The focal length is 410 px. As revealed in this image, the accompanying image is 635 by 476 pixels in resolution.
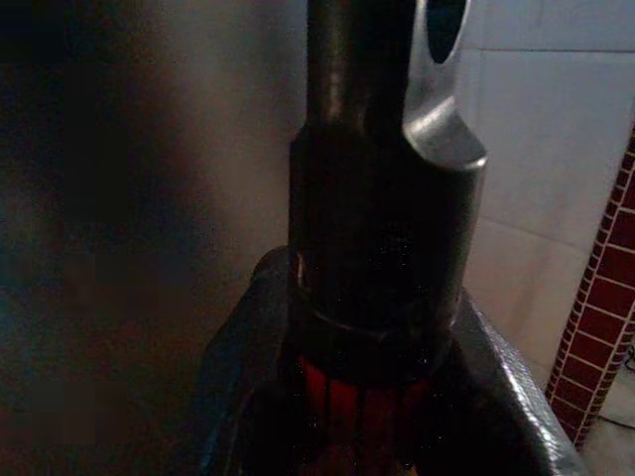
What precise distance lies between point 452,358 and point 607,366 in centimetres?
63.2

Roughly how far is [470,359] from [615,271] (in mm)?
541

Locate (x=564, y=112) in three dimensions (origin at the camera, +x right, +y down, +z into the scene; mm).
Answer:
(275, -141, 452)

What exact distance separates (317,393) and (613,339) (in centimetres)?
61.0

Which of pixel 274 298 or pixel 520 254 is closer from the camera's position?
pixel 274 298

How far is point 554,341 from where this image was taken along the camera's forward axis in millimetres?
598

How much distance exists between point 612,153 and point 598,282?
16.8cm

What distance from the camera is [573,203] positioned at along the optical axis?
48.9cm

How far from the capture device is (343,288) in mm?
56

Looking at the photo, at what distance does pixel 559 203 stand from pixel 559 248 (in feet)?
0.210

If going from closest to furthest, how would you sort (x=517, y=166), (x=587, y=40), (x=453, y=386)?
(x=453, y=386)
(x=587, y=40)
(x=517, y=166)

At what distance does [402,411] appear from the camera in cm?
6.3

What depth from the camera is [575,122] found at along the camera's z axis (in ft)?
1.471

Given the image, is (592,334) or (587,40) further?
(592,334)

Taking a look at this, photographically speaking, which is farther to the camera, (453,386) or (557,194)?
(557,194)

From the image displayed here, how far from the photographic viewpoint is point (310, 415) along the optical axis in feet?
0.216

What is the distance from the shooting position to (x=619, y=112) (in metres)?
0.415

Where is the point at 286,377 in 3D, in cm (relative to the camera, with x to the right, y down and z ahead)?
(-0.5, 2.1, 6.1)

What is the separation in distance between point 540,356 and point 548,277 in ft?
0.505

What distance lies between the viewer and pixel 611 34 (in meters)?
0.392

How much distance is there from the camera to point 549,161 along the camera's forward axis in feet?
1.604

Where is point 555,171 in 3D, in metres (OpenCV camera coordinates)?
(0.286, -0.081, 0.488)

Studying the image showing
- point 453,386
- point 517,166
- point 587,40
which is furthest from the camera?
point 517,166
